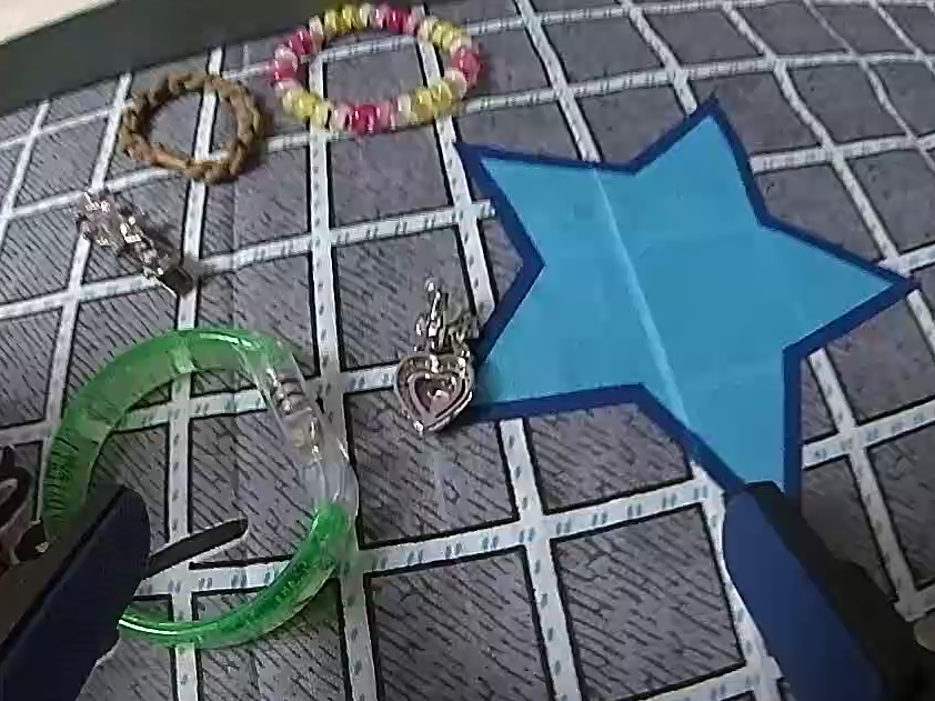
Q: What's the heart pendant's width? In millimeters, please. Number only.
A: 17
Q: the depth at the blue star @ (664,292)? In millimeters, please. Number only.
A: 165
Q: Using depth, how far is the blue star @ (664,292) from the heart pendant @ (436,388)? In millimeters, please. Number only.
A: 62
